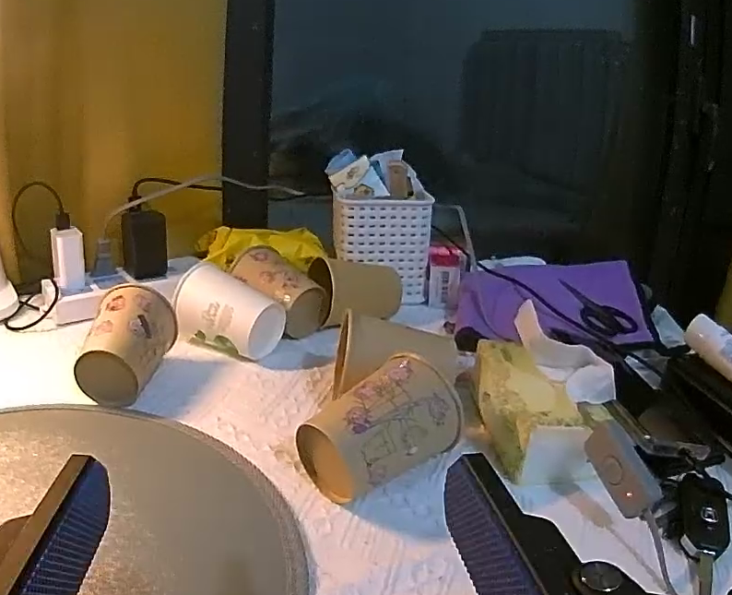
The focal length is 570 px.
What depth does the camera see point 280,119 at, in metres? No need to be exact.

0.70

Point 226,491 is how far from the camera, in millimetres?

320

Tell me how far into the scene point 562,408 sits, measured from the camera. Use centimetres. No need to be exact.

35

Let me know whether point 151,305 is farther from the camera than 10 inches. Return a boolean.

true

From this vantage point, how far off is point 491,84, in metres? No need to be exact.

0.86

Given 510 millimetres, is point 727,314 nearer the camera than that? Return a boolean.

false

